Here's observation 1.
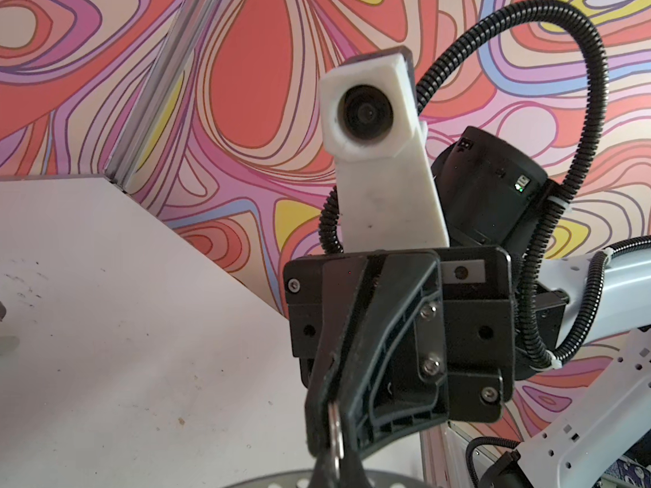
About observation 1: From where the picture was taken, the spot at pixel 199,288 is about 603 mm away.
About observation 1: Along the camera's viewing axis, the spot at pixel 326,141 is 155 mm out.
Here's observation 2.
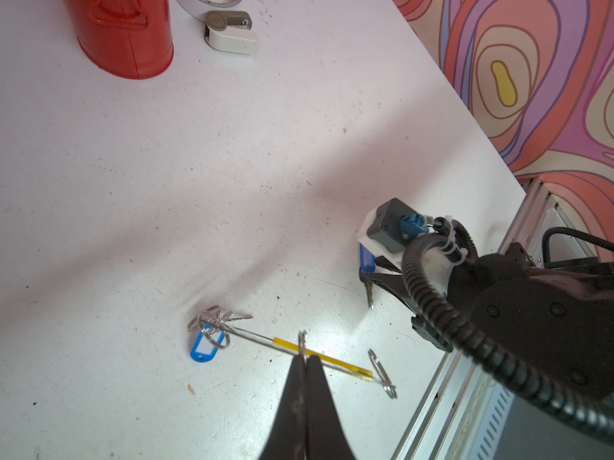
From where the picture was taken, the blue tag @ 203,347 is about 251 mm away.
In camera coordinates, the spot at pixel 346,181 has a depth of 367 mm.
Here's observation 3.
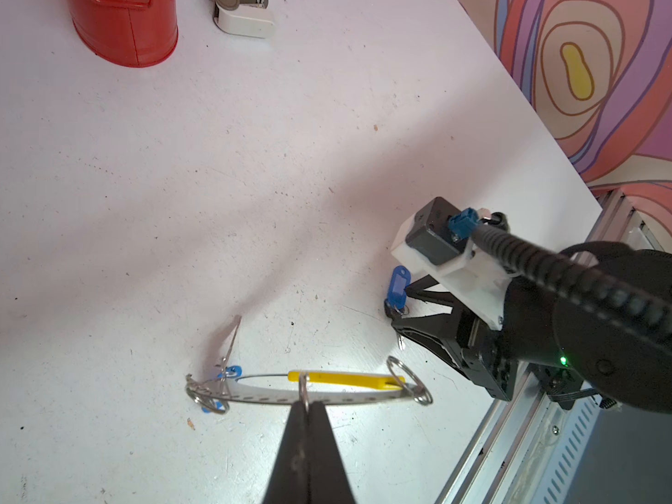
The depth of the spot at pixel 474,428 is 359 mm.
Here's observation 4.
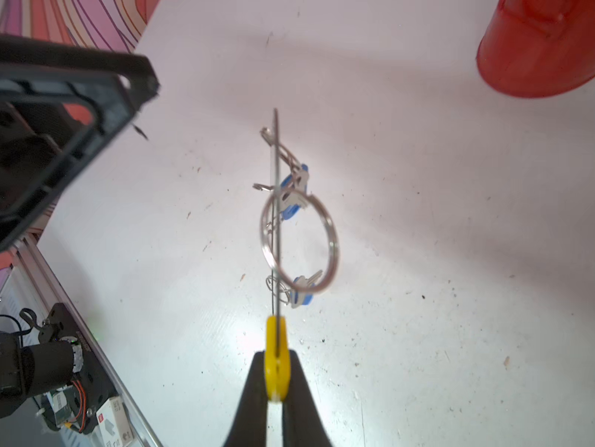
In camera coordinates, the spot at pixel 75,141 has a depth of 87 mm.
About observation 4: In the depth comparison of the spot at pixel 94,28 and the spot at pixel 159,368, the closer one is the spot at pixel 159,368.
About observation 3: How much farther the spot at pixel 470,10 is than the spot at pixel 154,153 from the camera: 329 mm.
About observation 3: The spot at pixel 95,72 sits 263 mm from the camera.
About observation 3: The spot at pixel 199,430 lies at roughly 241 mm from the camera.
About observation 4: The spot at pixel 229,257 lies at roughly 308 mm from the camera.
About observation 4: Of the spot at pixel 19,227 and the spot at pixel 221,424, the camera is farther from the spot at pixel 221,424.
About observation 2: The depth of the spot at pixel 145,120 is 277 mm.
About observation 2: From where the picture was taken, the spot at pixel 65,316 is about 216 mm away.
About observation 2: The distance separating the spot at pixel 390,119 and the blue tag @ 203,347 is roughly 415 mm.
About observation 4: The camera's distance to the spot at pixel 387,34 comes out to 301 mm.
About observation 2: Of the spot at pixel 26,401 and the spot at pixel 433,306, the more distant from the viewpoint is the spot at pixel 26,401.
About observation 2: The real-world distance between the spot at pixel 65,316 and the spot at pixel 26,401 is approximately 59 mm.
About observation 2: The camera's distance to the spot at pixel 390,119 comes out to 435 mm.
